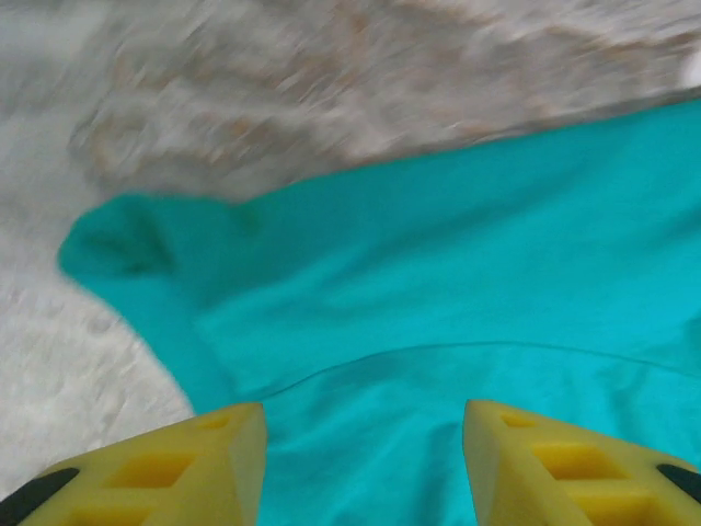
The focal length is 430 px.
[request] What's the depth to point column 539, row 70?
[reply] Around 150 mm
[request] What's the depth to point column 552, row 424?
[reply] Around 76 mm
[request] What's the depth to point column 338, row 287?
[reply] Around 154 mm
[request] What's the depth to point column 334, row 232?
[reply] Around 149 mm
